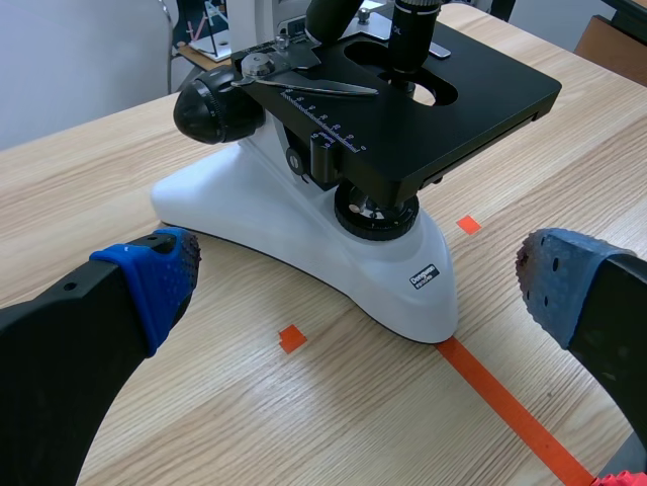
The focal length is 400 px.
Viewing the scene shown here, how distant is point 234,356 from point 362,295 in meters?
0.11

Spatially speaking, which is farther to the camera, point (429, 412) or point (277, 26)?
point (429, 412)

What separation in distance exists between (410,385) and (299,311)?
0.353ft

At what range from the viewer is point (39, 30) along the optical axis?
1.13 metres

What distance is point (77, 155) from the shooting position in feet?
1.49

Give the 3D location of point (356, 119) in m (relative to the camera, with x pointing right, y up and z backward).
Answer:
(0.015, 0.065, -0.198)

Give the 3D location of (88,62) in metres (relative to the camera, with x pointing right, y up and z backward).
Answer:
(-0.751, 0.592, -1.238)

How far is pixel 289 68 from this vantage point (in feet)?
0.75

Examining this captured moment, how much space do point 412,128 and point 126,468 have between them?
0.920ft

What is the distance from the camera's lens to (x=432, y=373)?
31.0cm

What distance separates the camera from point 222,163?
1.185 ft

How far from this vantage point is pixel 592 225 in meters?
0.41

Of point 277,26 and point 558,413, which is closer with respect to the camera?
point 277,26

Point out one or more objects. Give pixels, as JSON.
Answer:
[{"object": "diaphragm", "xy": [376, 211]}]

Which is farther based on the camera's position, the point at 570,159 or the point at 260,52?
the point at 570,159

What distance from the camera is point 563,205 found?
0.43 meters

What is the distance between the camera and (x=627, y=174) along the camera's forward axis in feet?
1.51

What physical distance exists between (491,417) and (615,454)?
86 millimetres
